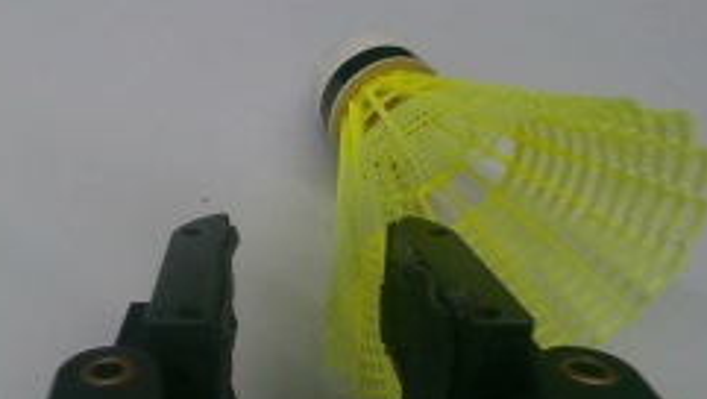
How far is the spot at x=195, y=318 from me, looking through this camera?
~70 millimeters

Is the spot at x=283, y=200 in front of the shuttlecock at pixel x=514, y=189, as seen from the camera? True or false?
false

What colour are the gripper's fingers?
Black

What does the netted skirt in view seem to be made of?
Plastic

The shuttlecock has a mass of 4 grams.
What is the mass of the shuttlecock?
4 grams

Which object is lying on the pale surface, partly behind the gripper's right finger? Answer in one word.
Shuttlecock

